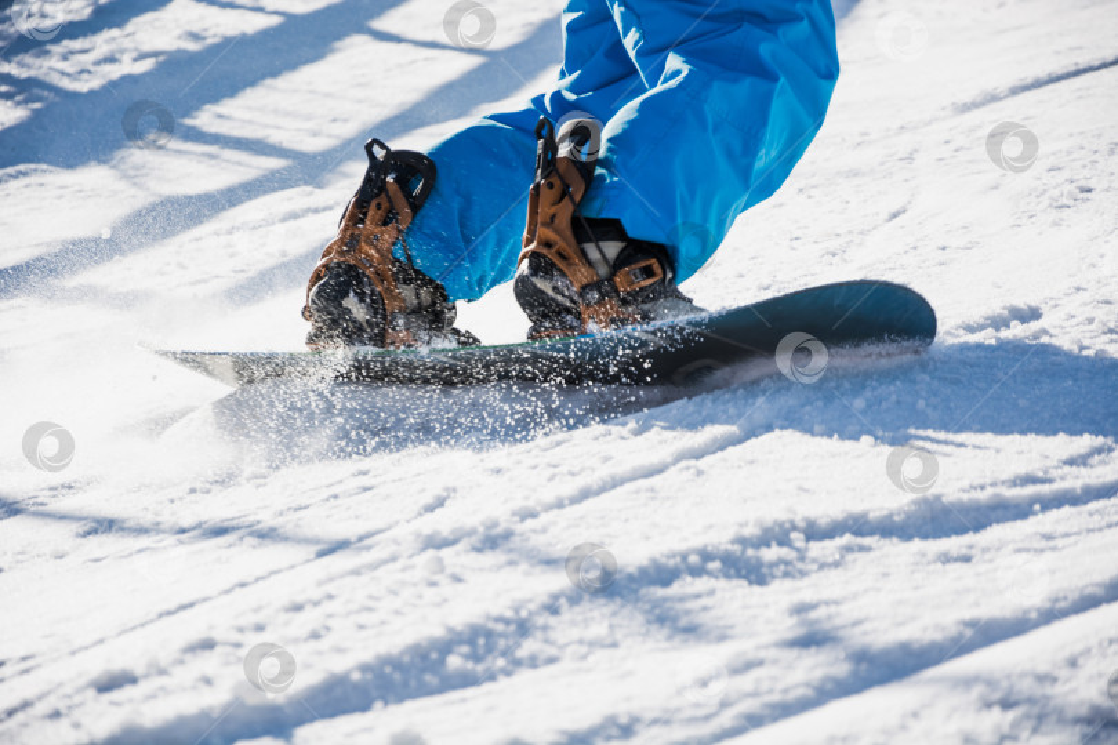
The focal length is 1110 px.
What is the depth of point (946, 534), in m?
1.474
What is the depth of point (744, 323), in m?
1.864
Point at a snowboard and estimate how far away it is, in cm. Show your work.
Position in the image: (620, 346)
Edges: (156, 352), (935, 319)
Span in the image = sqrt((935 - 156)^2 + (352 - 319)^2) = 780 px
Actual span: about 135.0 cm
Depth = focal length * actual span / span in the image = 1110 * 135.0 / 780 = 192.1 cm
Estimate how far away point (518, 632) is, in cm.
138.3
